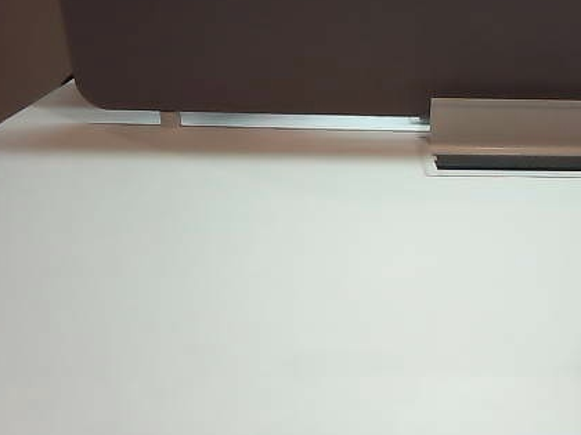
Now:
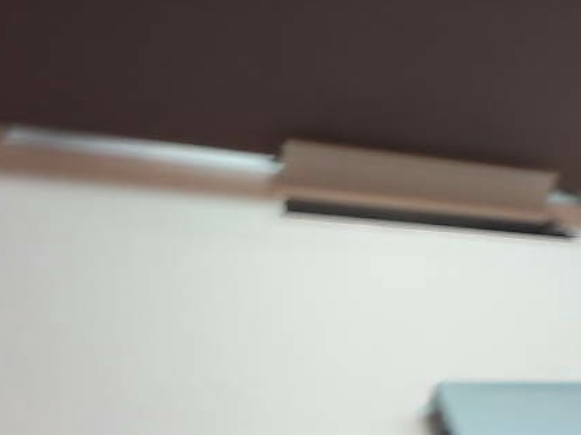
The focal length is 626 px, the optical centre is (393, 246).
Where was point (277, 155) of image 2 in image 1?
[423, 115]
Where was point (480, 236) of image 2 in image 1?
out of view
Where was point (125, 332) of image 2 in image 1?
[297, 286]
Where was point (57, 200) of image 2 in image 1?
[226, 174]
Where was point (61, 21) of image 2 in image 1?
[215, 5]
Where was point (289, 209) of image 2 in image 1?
[439, 167]
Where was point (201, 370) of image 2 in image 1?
[371, 320]
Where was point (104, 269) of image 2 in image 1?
[273, 232]
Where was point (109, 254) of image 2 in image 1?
[276, 218]
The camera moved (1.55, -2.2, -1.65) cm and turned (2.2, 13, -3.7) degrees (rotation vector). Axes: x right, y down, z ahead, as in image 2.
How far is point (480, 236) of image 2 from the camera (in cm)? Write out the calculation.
In image 1: out of view, so can't triangulate
Depth by eye ≈ 74.7 cm
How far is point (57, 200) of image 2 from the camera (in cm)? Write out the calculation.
In image 1: (226, 174)
Lens distortion: small
Corrected for the turn = (226, 174) rotated by (-2.2, -13, 3.7) degrees = (67, 176)
Parallax in y = 176 - 200 = -24 px
Pixels from centre = 176 - 246 = -70 px
Depth = (focal length * move down - pixels from centre * move ahead) / parallax = (626 * (-2.2) - (-70) * (-1.65)) / (-24) = (-1377.2 - 115.5) / (-24) = -1492.7 / (-24) = 62.2 cm
